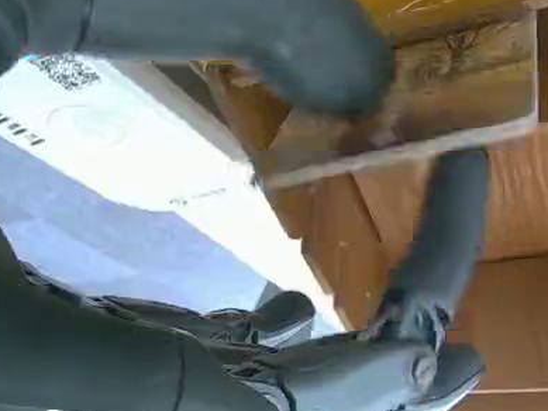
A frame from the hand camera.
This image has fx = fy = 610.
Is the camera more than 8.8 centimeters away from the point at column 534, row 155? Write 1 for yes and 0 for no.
1

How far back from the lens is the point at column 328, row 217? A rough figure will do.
It's roughly 22 centimeters from the lens.

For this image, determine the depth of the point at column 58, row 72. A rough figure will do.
Roughly 24 centimeters.

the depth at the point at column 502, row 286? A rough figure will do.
About 24 centimeters from the camera.

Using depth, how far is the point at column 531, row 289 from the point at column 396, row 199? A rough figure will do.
It comes to 7 centimeters.

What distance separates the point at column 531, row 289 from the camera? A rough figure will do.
23 centimeters or so.

